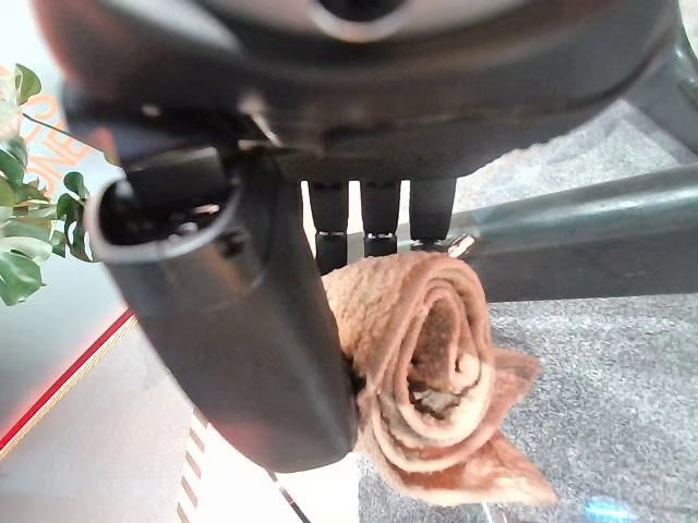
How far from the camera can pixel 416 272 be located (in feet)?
0.305

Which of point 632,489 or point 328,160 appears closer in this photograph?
point 328,160

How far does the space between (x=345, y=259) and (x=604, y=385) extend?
433 millimetres

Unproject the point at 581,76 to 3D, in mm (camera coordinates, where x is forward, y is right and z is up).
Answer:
(51, 35, 30)

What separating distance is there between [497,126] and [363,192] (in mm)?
64

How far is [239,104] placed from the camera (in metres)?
0.053

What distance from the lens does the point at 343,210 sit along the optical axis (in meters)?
0.129

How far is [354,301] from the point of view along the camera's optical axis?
0.335 ft

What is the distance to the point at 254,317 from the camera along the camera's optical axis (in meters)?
0.064

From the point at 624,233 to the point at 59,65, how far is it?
0.764 feet

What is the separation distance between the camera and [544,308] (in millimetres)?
495

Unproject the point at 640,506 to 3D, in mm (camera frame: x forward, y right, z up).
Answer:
(338, 300, -243)

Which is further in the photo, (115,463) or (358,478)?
(115,463)

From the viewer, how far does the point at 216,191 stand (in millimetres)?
58

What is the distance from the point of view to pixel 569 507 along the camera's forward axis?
37.3 centimetres

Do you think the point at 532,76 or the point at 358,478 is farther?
the point at 358,478

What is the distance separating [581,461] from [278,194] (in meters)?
0.488

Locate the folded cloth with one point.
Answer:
(431, 371)
